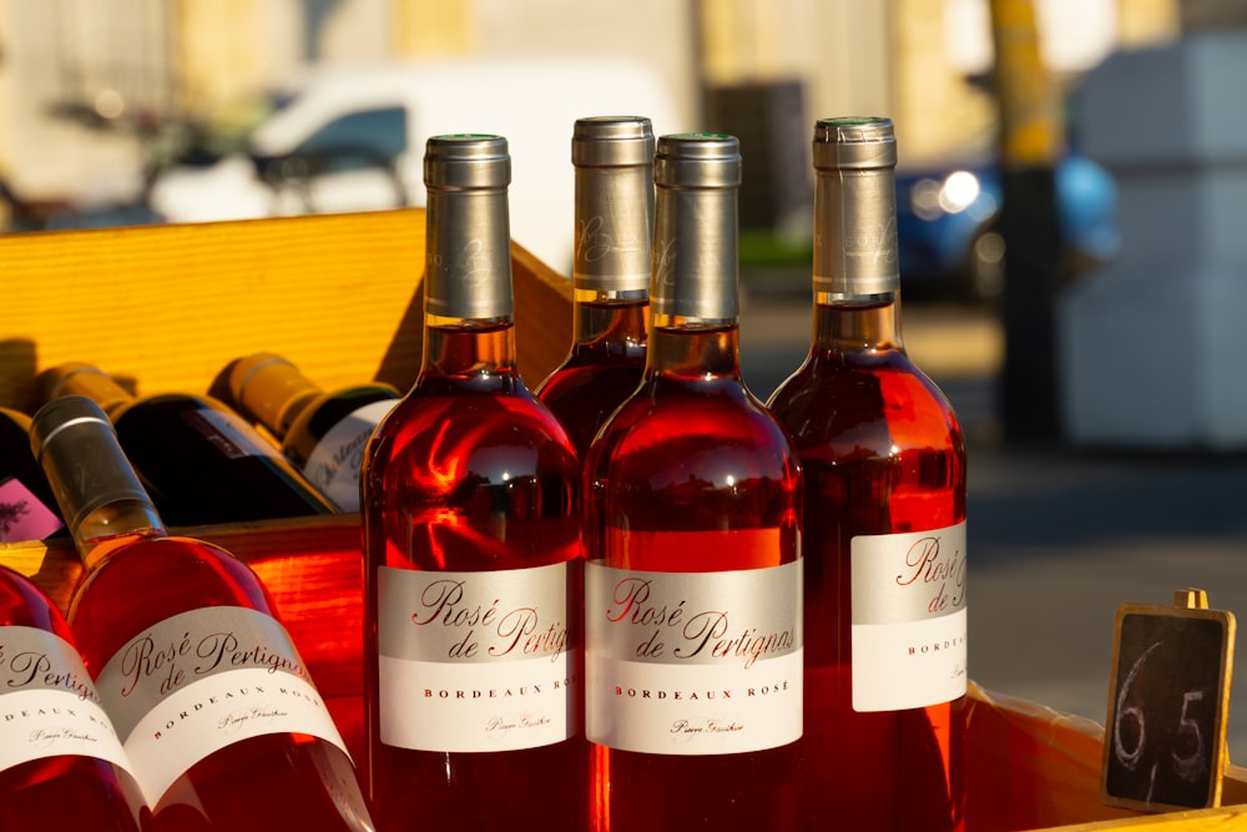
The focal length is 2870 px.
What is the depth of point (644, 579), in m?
0.956
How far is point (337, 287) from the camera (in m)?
1.410
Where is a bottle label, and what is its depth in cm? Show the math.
Position in the image: (206, 691)
Endpoints: (109, 711), (306, 669)
Span in the image = √((306 - 109)² + (711 - 669)²) = 201 px
True span ≈ 6.7 cm
Distance = focal length · true span / span in the image = 2870 · 6.7 / 201 = 95.7 cm
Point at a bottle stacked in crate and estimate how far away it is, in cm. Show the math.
Position in the image: (193, 454)
Endpoints: (46, 372), (333, 512)
Span in the image = √((333 - 46)² + (512 - 372)²) = 319 px
True span ≈ 13.7 cm
Distance = focal length · true span / span in the image = 2870 · 13.7 / 319 = 123.3 cm
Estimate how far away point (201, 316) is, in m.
1.382
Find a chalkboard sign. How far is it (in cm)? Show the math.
Position in the image: (1169, 705)
Endpoints: (1156, 810), (1181, 590)
Span in the image = √((1181 - 1156)² + (810 - 590)²) = 221 px
True span ≈ 7.8 cm
Distance = focal length · true span / span in the image = 2870 · 7.8 / 221 = 101.3 cm
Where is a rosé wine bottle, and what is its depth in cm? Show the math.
Position in the image: (606, 273)
Endpoints: (581, 458), (621, 116)
Span in the image = √((621 - 581)² + (458 - 116)²) = 344 px
True span ≈ 12.6 cm
Distance = focal length · true span / span in the image = 2870 · 12.6 / 344 = 105.1 cm
